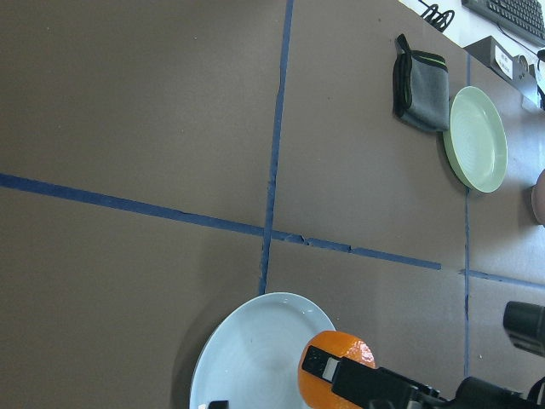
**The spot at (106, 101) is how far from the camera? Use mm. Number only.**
350

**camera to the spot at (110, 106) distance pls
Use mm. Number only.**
351

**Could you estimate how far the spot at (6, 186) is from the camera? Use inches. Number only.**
11.8

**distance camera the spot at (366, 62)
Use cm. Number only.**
56.3

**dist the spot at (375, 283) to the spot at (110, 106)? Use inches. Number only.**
14.8

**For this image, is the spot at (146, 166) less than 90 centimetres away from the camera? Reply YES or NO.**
YES

